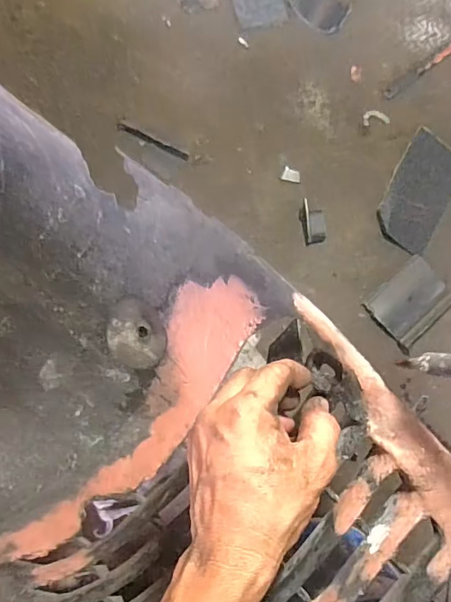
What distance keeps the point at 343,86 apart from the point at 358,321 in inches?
9.75

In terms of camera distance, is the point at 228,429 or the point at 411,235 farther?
the point at 411,235

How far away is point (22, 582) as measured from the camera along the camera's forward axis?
0.334m

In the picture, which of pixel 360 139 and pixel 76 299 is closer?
pixel 76 299

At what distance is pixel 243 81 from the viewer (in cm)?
52.9

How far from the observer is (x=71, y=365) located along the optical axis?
0.451m

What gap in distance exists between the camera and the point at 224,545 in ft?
0.774

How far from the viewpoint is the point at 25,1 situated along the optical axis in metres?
0.526

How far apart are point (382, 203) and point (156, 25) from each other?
0.287 metres

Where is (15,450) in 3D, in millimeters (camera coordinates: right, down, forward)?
(-185, 134, 429)

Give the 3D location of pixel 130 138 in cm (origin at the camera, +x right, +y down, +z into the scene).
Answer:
(-9.1, -15.6, 51.1)

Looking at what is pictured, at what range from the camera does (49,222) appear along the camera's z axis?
45.6 cm

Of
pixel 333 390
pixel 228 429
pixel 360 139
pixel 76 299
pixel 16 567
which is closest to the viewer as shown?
pixel 228 429

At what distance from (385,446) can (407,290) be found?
0.251 metres

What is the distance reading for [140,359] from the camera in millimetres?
432

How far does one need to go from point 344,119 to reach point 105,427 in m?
0.394

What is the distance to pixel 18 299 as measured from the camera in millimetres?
479

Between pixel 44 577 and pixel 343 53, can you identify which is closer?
pixel 44 577

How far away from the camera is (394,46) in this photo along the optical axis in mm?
539

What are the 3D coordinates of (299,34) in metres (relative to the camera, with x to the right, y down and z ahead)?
(0.079, -0.269, 0.531)

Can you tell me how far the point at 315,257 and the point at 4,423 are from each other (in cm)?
33.9

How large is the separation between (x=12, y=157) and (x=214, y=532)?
14.23 inches

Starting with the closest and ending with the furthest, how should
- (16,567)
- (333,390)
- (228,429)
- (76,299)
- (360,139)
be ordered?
(228,429) → (333,390) → (16,567) → (76,299) → (360,139)
